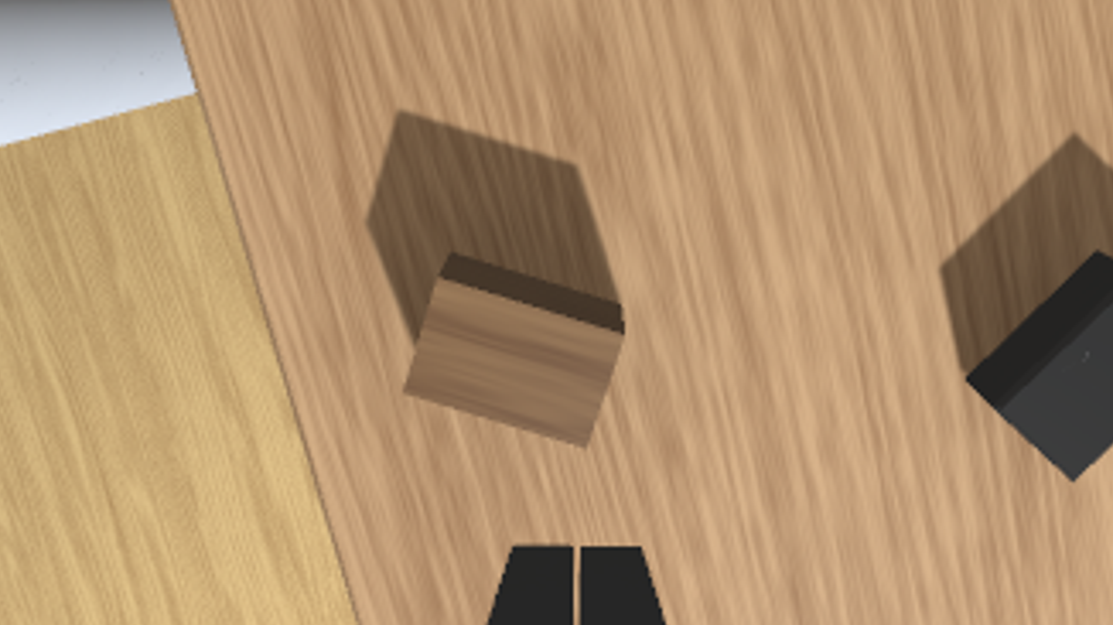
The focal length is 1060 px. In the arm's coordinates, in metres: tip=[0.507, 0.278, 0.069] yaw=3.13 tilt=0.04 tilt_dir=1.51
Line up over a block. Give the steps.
Block: pixel (517, 350)
Spot straight below the gripper: (579, 275)
Gap right in the image ≈ -0.014 m
Gap up in the image ≈ -0.011 m
Image right, in the arm's axes = (cos(yaw), sin(yaw)) = (cos(3.13), sin(3.13)) = (-1.000, 0.012)
Image up, in the arm's axes = (-sin(yaw), cos(yaw)) = (-0.012, -1.000)
Move = gap right × image right + gap up × image up = -0.014 × (-1.000, 0.012) + (-0.011) × (-0.012, -1.000) = (0.014, 0.011) m
Goal = tip + move = (0.507, 0.278) + (0.014, 0.011) = (0.521, 0.289) m
Distance to move = √(0.014² + 0.011²) = 0.018 m
Already lined up (within 0.02 m)? 0.018 < 0.02, so yes
